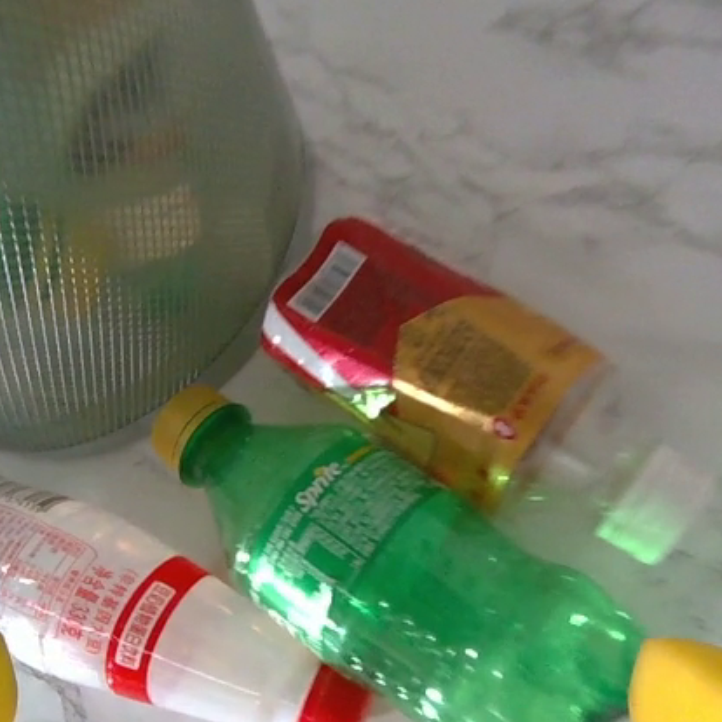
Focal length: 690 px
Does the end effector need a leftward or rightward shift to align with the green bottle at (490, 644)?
Right

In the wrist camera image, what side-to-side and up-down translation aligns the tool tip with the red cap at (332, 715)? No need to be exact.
0 centimeters to the right, 9 centimeters down

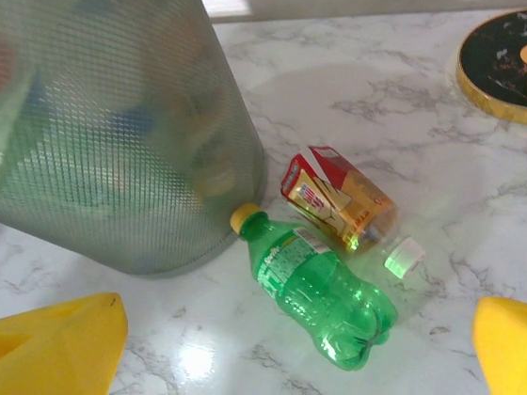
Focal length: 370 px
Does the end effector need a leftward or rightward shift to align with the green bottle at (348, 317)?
Right

